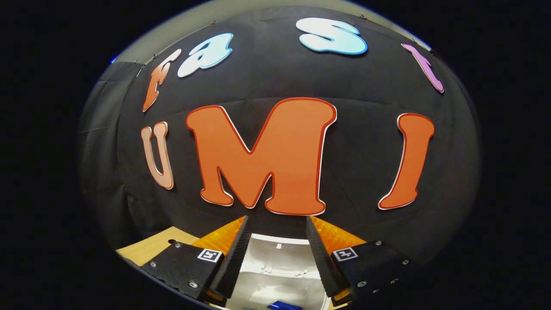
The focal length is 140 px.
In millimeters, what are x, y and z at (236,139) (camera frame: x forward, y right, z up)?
(270, -81, 44)

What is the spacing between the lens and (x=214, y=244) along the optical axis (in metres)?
0.08

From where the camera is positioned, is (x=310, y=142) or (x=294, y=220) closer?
(x=310, y=142)

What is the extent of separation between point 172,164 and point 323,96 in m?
0.46

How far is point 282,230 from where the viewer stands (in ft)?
1.09

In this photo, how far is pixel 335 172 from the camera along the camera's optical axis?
26.3 centimetres

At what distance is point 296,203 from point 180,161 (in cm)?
34.3

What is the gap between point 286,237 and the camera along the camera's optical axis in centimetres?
33.9

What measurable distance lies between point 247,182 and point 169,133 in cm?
29.7

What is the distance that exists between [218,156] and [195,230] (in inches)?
18.62

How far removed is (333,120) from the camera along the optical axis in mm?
232

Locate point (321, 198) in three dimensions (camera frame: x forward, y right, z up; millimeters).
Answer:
(283, 99, -99)

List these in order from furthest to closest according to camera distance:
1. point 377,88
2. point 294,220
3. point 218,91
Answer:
point 294,220, point 218,91, point 377,88

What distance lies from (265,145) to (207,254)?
22.7 cm

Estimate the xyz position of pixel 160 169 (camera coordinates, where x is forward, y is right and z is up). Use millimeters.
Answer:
(377, -433, -44)

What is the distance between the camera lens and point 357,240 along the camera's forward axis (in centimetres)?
8.0

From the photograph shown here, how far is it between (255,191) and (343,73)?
13.75 inches

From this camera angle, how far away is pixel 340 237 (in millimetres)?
89

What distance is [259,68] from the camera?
236mm

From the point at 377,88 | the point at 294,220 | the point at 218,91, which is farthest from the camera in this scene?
the point at 294,220

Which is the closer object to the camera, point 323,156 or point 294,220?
point 323,156

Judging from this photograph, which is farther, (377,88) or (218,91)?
(218,91)

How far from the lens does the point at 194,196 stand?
1.186 ft
